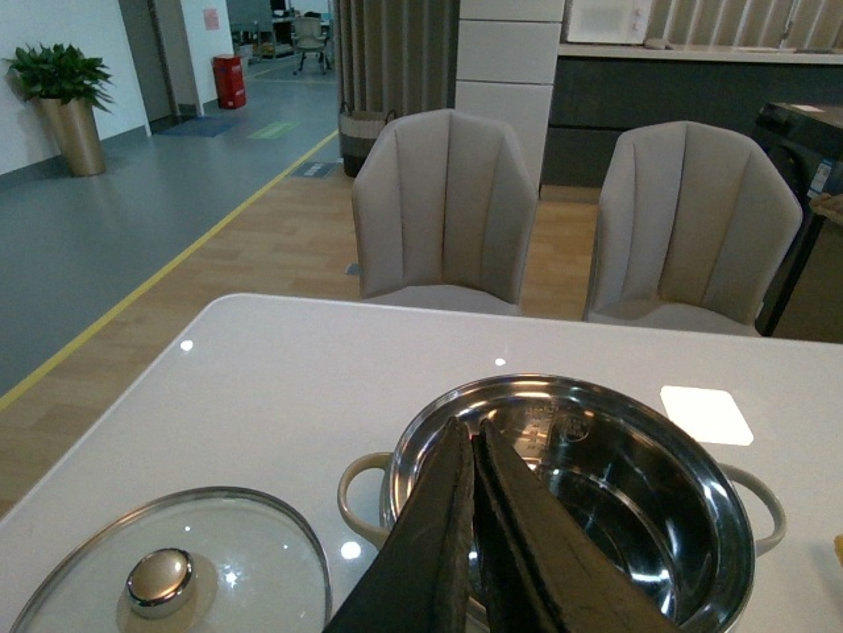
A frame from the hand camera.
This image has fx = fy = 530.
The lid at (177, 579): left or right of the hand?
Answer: left
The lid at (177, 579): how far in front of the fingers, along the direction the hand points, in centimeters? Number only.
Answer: 15.7
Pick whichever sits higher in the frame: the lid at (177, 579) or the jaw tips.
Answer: the jaw tips
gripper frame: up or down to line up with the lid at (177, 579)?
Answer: down
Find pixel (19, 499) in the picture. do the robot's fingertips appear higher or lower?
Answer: higher
